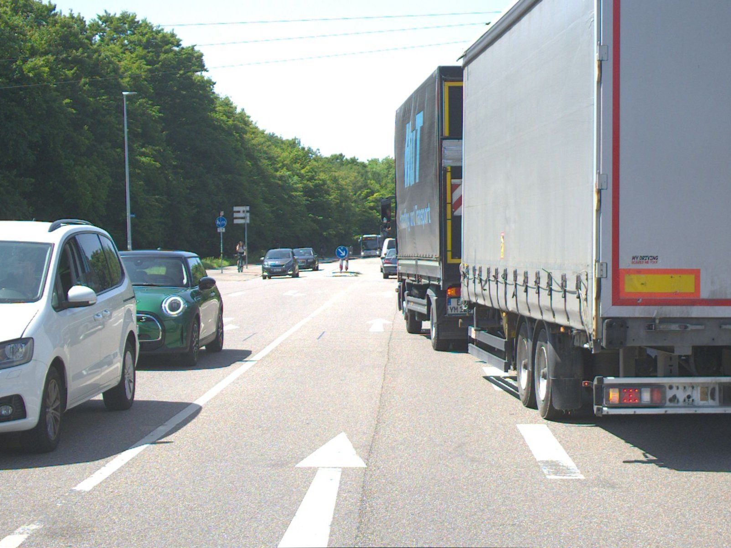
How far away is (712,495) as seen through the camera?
32.1 ft

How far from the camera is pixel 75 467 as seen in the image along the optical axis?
1085 cm

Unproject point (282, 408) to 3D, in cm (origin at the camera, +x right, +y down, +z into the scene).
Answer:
(-77, 124, 1461)

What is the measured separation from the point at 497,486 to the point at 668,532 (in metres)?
1.84

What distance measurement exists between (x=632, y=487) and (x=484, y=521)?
1591 mm

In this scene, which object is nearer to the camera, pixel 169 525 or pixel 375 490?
pixel 169 525

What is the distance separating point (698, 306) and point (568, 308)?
1.93 metres

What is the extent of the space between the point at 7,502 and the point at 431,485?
2.64 metres

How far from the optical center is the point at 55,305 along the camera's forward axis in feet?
37.9

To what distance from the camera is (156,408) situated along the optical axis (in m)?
14.5

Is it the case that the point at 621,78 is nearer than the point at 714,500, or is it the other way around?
the point at 714,500

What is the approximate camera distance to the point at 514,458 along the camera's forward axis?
11.3 m

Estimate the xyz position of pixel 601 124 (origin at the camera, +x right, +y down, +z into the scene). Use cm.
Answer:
(162, -102, 1072)

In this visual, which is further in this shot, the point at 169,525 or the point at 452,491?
the point at 452,491

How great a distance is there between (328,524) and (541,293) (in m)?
5.03

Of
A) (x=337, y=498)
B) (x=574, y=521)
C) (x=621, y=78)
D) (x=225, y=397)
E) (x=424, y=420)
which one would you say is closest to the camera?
(x=574, y=521)

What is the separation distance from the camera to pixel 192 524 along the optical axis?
8.56 metres

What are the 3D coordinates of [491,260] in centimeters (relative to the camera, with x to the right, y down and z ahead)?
(133, -15, 1648)

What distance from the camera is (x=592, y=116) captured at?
11091 millimetres

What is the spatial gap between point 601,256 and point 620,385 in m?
2.39

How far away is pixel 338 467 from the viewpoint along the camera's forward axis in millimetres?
10804

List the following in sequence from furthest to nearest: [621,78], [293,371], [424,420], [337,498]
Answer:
[293,371] → [424,420] → [621,78] → [337,498]

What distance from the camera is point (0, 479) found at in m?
10.3
